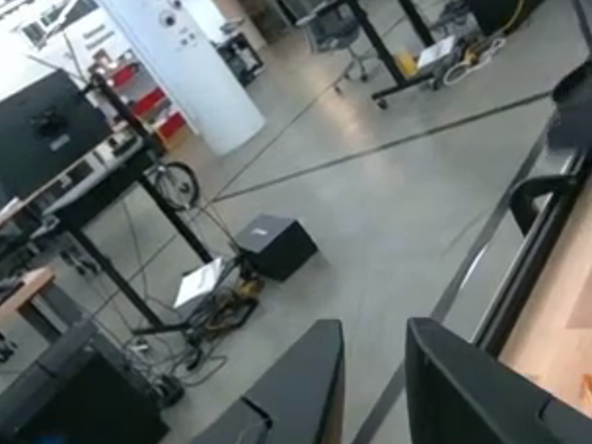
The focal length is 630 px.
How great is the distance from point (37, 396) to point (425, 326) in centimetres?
272.4

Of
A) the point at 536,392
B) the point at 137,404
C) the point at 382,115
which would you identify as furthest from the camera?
the point at 382,115

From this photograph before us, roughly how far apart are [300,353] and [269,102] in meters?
5.941

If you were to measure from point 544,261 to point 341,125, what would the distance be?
14.926ft

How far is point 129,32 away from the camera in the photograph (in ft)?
16.248

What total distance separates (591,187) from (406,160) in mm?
3107

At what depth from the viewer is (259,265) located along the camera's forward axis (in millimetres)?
3480

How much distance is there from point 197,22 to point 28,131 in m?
2.724

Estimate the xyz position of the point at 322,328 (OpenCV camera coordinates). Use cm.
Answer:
(0.4, 1.7, 10.1)

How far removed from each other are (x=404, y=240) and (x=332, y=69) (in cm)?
329.6

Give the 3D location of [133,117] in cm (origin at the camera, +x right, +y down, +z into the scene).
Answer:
(-84.9, -54.5, 334.8)

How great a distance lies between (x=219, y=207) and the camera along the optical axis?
4892mm

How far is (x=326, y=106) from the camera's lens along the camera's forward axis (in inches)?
219.74

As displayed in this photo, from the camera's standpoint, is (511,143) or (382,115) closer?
(511,143)

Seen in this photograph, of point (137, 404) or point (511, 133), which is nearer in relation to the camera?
point (137, 404)

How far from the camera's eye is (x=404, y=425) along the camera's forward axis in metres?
1.951

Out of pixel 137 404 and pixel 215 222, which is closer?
pixel 137 404

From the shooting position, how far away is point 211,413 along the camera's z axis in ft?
8.882

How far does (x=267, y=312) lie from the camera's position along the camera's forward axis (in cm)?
320.7

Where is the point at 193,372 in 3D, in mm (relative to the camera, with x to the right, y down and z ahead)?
(-507, 754, 3155)

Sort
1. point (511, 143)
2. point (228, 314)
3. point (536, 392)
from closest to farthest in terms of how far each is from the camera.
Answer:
point (536, 392) < point (511, 143) < point (228, 314)

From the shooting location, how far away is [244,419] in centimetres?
6.9

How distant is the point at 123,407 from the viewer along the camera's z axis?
8.732ft
